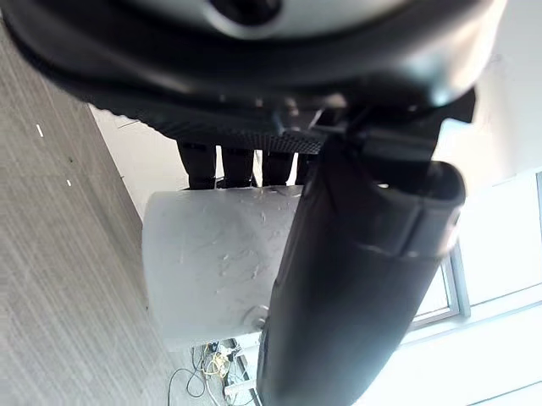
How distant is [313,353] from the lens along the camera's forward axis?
0.221 feet

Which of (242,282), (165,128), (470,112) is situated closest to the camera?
(470,112)

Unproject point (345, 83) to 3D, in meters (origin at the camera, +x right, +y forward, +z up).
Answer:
(0.011, 0.044, 0.022)

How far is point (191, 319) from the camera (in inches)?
3.88

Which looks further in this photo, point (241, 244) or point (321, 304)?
point (241, 244)

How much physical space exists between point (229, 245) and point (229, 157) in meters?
0.051

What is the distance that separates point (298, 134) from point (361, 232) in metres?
0.031

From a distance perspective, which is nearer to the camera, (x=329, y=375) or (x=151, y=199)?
(x=329, y=375)

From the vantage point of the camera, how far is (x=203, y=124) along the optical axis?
0.201 feet

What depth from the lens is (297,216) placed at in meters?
0.064

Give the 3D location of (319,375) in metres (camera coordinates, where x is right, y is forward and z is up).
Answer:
(0.010, 0.070, -0.045)

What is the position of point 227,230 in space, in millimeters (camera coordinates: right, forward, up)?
(-23, 109, -8)

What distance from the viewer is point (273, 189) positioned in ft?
0.417

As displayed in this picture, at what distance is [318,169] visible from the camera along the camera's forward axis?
0.056 meters

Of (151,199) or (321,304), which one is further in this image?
(151,199)

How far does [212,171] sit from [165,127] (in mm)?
66

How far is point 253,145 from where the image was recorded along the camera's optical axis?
9.8cm

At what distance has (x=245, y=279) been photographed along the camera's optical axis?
102 mm

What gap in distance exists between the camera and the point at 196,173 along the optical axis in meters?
0.136

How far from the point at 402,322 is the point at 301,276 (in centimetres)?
2.6

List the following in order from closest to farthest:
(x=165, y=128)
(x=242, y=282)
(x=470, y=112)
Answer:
(x=470, y=112) < (x=165, y=128) < (x=242, y=282)

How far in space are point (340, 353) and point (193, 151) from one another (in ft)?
0.351
